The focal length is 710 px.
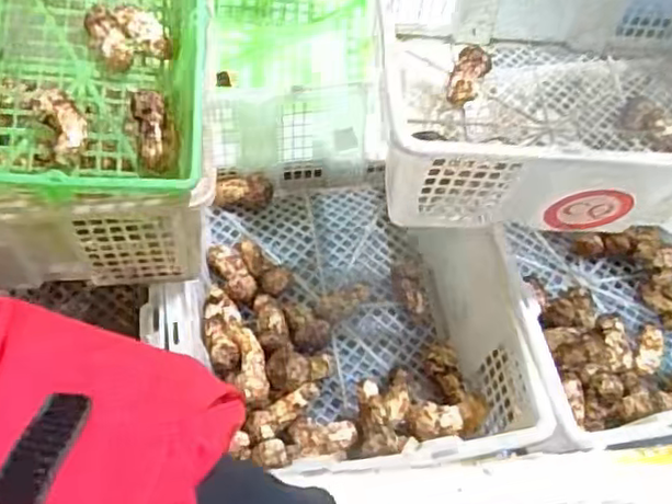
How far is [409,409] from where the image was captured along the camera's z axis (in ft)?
2.594

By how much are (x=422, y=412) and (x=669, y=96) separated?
50.3 centimetres

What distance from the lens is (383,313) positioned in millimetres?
893

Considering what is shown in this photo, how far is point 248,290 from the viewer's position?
86.9cm

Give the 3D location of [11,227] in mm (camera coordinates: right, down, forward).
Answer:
(-264, -20, 579)

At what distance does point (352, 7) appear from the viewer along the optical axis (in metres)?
1.033

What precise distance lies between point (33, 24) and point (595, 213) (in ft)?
1.933

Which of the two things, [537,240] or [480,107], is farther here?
[537,240]

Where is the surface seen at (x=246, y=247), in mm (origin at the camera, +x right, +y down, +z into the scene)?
(-114, -6, 906)

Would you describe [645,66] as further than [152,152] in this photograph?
Yes

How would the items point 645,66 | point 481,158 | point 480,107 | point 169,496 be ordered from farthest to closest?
point 645,66 > point 480,107 > point 481,158 > point 169,496

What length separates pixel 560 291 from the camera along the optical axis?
914mm

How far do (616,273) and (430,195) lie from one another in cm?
37.5

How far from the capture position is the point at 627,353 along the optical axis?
864 millimetres

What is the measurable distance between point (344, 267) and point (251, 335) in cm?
17.7

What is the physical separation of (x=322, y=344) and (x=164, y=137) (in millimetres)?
307

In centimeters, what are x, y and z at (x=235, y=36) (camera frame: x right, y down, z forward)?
(-14.6, -31.3, 103.4)

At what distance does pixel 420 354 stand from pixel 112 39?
0.491m

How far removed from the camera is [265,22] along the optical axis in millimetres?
1043

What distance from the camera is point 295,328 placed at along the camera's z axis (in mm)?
834

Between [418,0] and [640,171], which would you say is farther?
[418,0]

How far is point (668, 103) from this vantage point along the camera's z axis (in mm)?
878

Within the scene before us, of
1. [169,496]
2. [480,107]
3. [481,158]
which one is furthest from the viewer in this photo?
[480,107]
